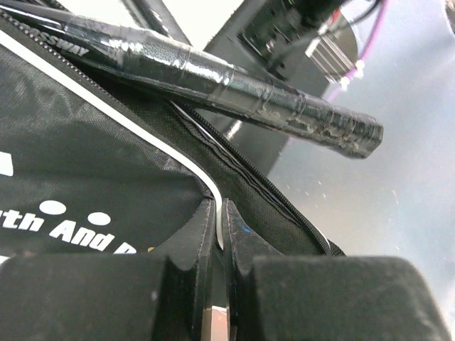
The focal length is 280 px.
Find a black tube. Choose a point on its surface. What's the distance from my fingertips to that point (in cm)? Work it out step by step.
Where the fingertips would meet: pixel (219, 206), depth ≈ 14.9 cm
Black tube: pixel (136, 55), depth ≈ 11.6 cm
Forward = object depth - fingertip depth = 11.6 - 14.9 = -3.3 cm
Right of the fingertips ≈ -3.4 cm
Down from the fingertips ≈ -6.7 cm
Total distance = √(forward² + right² + down²) = √((-3.3)² + (-3.4)² + (-6.7)²) = 8.2 cm
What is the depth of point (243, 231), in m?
0.101
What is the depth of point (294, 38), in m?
0.298
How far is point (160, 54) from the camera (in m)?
0.119
